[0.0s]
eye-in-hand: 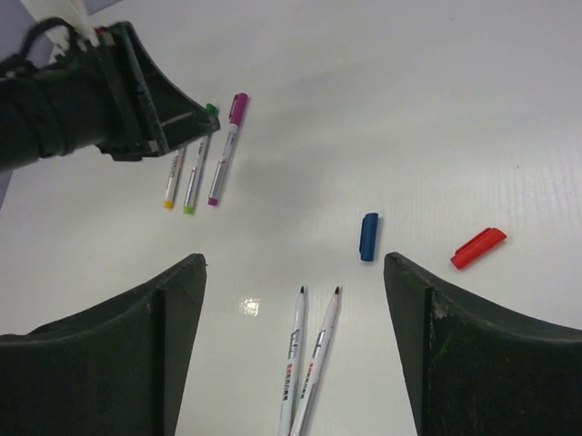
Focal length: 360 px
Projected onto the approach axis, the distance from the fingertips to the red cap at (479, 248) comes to 0.069 m.
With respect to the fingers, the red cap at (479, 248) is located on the right.
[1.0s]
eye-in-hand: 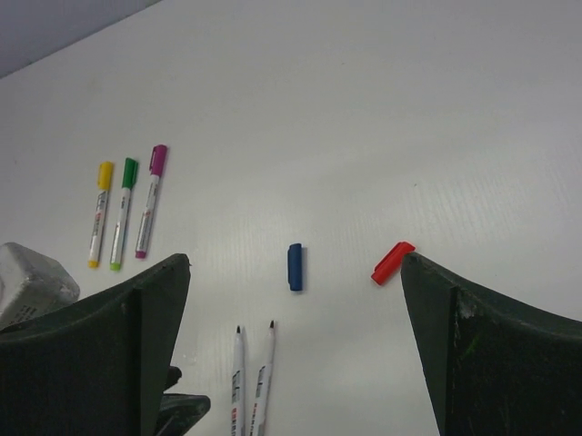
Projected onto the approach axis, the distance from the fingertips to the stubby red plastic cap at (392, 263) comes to 0.072 m.
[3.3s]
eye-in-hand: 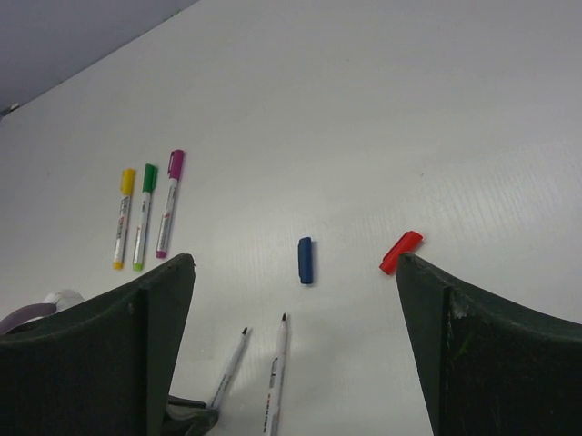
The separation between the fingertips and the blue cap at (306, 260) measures 0.175 m.
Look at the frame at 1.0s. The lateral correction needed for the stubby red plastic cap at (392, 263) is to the right.
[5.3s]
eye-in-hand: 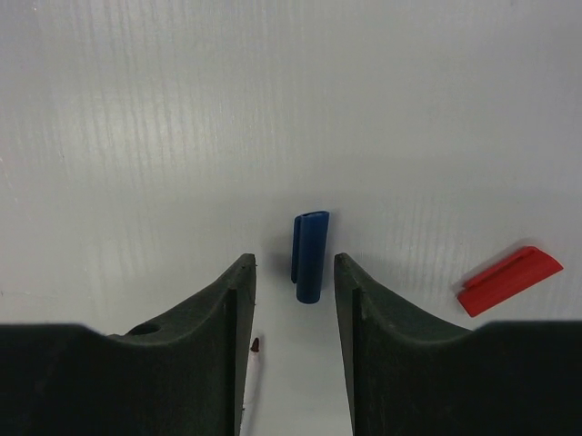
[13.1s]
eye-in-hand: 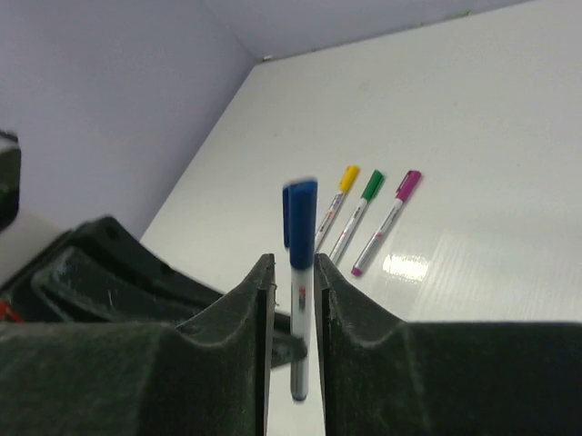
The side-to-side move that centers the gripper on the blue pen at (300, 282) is 0.003 m right.
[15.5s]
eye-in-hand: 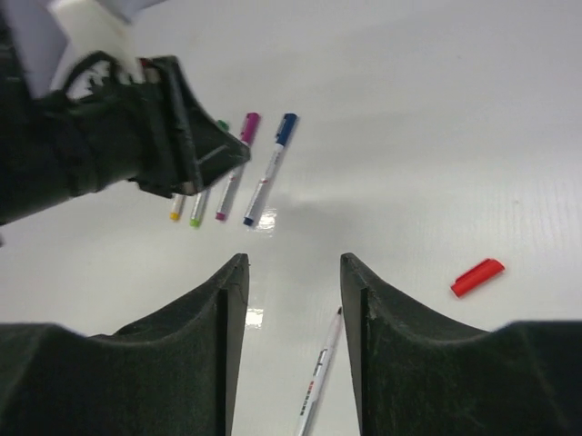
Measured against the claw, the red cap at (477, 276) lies right.
